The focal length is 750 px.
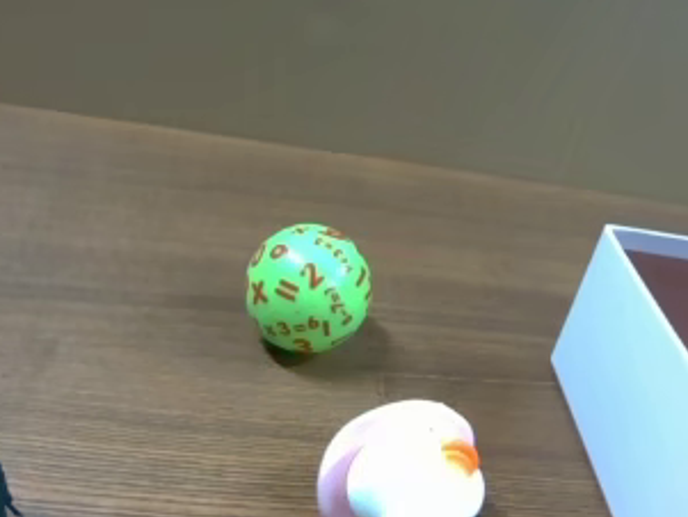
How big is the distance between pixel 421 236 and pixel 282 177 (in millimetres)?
117

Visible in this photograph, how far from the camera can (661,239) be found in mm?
376

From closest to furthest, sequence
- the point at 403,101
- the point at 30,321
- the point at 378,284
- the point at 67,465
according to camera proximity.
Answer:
the point at 67,465 < the point at 30,321 < the point at 378,284 < the point at 403,101

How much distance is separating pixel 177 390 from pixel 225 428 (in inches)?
1.29

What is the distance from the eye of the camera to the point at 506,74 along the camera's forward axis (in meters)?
0.59

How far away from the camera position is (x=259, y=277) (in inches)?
14.28

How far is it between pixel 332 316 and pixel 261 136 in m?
0.28

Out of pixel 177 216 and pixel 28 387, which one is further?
pixel 177 216

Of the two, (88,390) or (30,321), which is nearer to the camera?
(88,390)

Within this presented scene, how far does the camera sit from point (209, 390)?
1.159ft

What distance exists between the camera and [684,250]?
381mm

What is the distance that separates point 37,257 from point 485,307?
0.860 feet

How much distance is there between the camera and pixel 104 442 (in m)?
0.32

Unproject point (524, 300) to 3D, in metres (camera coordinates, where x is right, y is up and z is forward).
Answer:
(0.116, -0.027, 0.474)

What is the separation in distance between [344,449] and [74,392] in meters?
0.13

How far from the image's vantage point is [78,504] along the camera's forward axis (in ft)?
0.94

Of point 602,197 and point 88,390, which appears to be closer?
point 88,390

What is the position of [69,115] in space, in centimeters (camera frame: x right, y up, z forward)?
(-21.3, 11.1, 58.1)

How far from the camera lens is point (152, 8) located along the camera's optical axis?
545 mm

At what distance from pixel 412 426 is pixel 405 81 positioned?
363mm

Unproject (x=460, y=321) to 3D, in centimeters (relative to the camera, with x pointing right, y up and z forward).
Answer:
(7.0, -3.7, 44.0)

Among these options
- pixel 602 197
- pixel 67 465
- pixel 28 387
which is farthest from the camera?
pixel 602 197

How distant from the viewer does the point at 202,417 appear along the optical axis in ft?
1.11
